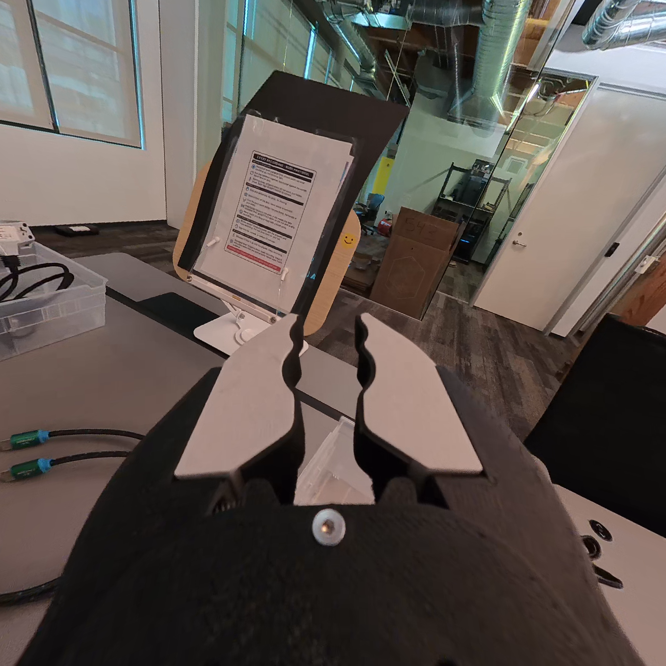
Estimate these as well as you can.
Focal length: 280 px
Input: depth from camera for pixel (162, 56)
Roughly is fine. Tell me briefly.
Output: About 9 ft.
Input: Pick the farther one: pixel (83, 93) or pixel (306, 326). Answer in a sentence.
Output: It's pixel (83, 93).
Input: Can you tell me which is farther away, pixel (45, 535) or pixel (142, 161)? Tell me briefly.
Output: pixel (142, 161)
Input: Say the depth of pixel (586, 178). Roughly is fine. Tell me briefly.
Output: About 10 ft from the camera.
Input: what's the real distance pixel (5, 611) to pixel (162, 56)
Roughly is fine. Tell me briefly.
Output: Best guess: 13 ft.
